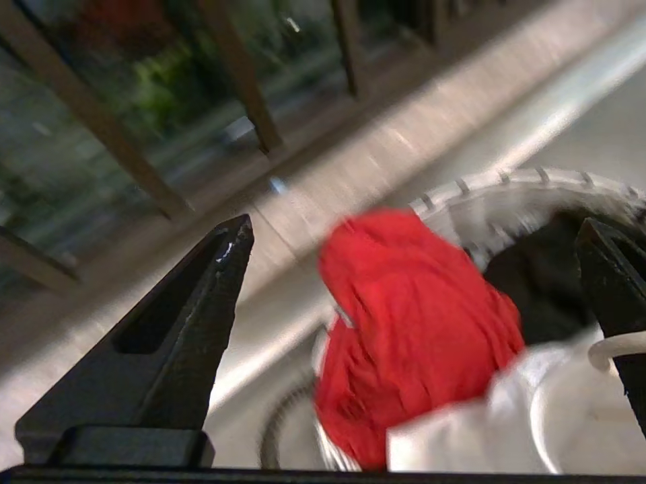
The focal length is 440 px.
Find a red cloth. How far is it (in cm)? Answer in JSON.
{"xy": [414, 361], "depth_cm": 34.4}
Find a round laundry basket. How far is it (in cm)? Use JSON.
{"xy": [486, 209], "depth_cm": 47.6}
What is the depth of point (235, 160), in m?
0.506
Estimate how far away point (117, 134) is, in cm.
38.5
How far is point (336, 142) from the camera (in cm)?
55.1
